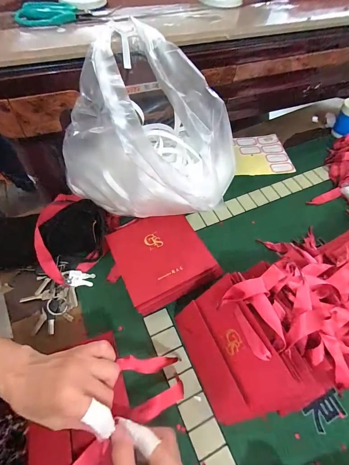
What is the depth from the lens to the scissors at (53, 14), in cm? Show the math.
Opposite edges: (13, 14), (85, 14)
Physical size parallel to the image plane: about 11.3 cm
Size in the image = 85 - 13 = 72 px
Focal length: about 260 px
Depth = focal length * physical size / size in the image = 260 * 11.3 / 72 = 40.8 cm
